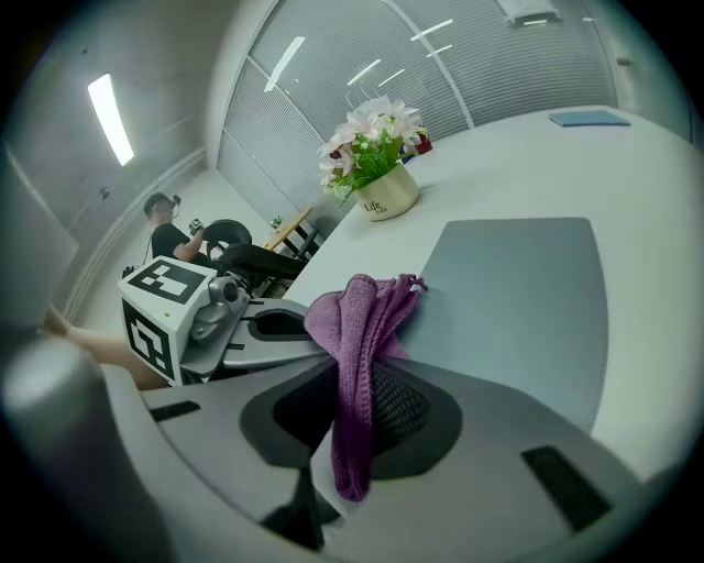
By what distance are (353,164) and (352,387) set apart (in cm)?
29.6

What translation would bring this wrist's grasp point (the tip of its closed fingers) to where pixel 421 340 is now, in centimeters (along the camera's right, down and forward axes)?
(5.9, -0.6, 1.0)

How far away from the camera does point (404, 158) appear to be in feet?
1.845

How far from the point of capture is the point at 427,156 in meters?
0.478

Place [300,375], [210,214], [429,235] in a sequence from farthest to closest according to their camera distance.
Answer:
[210,214] > [429,235] > [300,375]

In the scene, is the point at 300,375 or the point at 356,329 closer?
the point at 300,375

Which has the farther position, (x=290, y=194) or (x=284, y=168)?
(x=290, y=194)

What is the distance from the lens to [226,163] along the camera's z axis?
6.923 feet

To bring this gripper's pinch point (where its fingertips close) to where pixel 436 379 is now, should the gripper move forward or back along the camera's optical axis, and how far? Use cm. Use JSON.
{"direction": "back", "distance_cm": 3.9}

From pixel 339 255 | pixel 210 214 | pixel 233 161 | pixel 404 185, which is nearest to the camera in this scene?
pixel 404 185

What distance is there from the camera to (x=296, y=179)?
6.029ft

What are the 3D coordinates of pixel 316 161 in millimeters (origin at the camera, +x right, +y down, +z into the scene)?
(-390, -1232, 1512)

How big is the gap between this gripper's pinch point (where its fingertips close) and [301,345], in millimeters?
40

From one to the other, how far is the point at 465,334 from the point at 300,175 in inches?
86.78

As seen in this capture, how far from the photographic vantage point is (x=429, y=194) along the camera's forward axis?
0.284 meters

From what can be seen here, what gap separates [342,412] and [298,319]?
9.4 centimetres

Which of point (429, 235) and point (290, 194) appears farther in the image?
point (290, 194)

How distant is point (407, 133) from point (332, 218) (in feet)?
6.562

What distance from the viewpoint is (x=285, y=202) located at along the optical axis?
2292 mm

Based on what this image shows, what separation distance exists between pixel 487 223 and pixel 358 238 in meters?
0.243

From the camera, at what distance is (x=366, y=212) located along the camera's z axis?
33.9 centimetres

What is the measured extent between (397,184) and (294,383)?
0.314 meters

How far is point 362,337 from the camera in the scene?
9.8cm

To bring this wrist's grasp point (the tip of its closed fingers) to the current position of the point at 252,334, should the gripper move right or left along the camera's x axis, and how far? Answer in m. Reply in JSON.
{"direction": "left", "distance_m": 0.079}

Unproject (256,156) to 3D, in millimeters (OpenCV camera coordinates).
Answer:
(-1313, -1657, 1773)

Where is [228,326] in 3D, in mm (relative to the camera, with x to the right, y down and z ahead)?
(-108, 41, 121)

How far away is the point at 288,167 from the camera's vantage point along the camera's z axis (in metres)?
1.727
